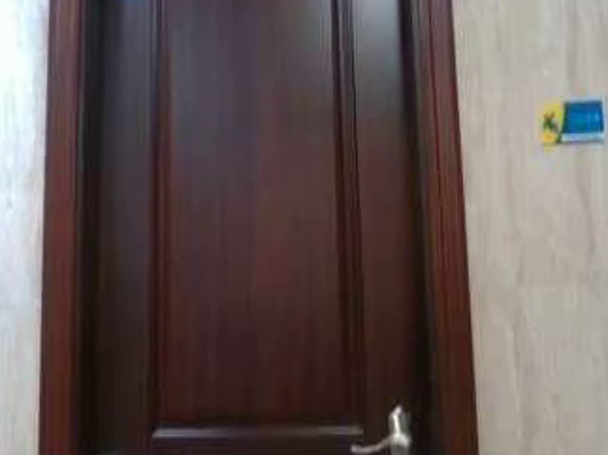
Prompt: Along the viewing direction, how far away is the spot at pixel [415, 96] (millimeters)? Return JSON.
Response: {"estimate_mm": 1252}

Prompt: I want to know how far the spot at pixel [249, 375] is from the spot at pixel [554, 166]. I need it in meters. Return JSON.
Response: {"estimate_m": 0.658}

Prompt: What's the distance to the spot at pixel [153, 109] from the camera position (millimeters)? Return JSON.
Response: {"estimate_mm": 1305}

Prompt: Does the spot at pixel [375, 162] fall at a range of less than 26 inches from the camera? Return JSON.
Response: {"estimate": false}

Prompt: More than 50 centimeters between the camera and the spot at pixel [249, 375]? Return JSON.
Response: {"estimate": true}

